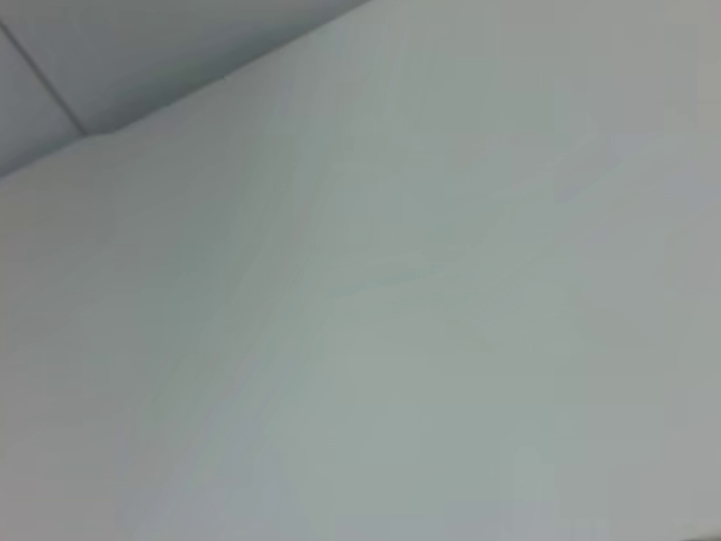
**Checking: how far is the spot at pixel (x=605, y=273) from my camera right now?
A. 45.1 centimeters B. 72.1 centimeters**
A

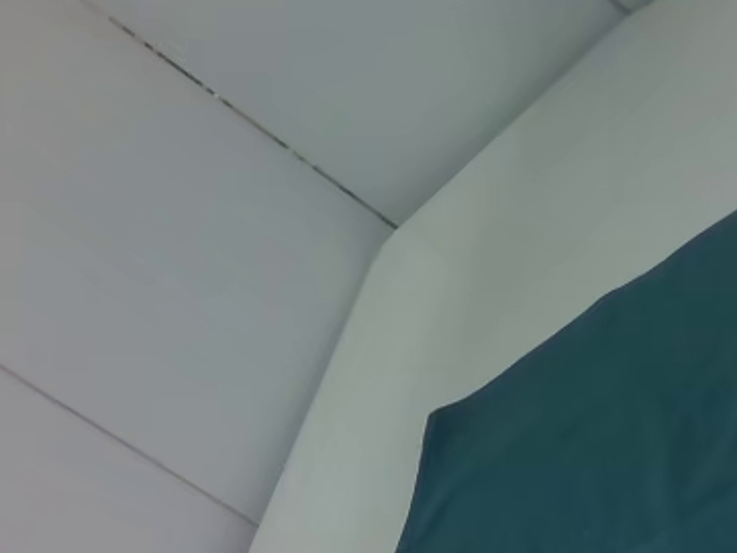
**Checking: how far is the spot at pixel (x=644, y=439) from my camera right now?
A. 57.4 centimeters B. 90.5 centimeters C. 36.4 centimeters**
A

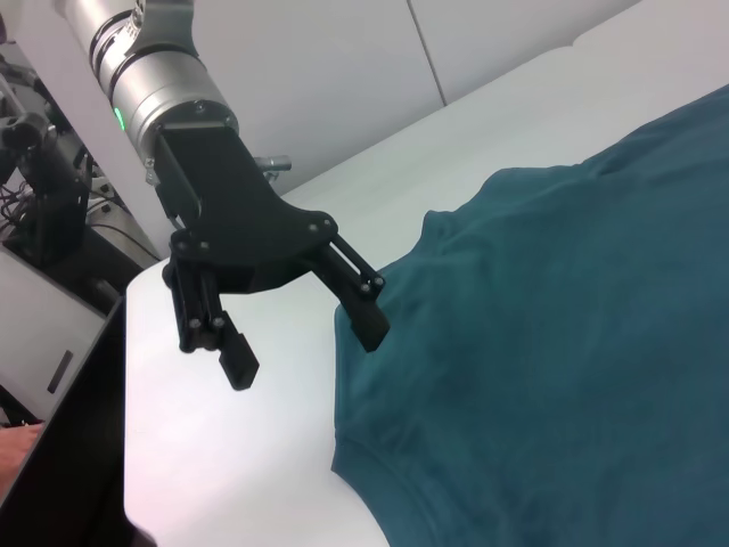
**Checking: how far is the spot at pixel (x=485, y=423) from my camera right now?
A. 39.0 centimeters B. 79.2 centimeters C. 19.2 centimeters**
A

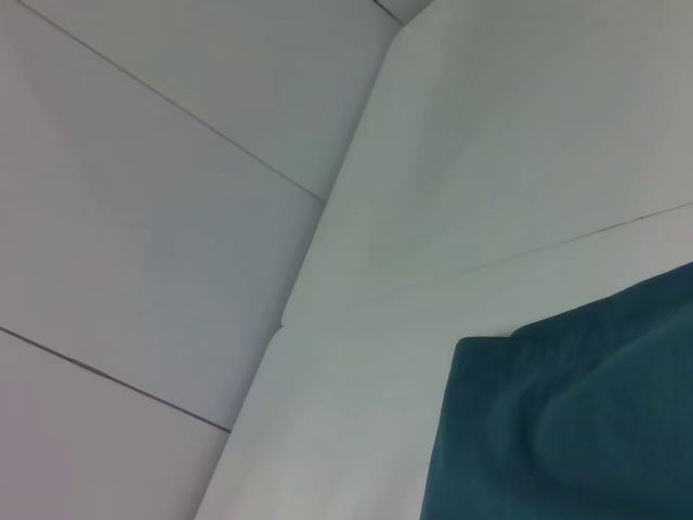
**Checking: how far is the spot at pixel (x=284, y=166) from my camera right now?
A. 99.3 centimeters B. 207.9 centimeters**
A

